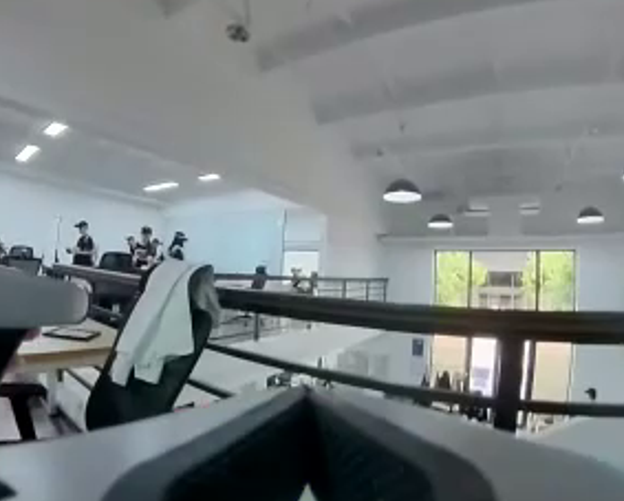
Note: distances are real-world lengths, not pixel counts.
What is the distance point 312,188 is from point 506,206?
153.60 inches

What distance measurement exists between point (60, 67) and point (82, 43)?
1.071ft

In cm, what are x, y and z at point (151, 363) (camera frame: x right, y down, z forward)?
(-48.5, 34.4, 93.9)

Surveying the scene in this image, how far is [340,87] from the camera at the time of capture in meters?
4.624

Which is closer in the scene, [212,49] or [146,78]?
[146,78]

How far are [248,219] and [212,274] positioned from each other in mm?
5184

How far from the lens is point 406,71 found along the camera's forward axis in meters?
4.126

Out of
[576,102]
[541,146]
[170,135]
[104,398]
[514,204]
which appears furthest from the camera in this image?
[514,204]

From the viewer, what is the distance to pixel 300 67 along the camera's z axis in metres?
4.196

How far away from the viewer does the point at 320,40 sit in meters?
3.550

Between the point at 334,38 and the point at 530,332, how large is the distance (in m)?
3.860

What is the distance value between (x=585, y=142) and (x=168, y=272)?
20.715ft

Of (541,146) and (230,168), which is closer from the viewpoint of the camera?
(230,168)

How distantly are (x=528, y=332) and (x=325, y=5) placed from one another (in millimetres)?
3728

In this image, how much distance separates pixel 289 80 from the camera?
14.919 ft

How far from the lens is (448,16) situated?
9.245 ft

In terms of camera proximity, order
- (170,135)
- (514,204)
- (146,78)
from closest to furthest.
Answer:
(146,78)
(170,135)
(514,204)

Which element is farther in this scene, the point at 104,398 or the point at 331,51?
the point at 331,51

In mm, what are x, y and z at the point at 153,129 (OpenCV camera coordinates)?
(-1654, -1241, 3150)

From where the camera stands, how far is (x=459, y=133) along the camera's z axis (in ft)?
17.101

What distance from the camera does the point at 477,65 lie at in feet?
12.351

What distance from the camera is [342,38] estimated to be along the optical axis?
342.2 centimetres

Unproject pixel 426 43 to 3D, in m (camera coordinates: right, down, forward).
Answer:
(1.395, -2.517, 3.501)
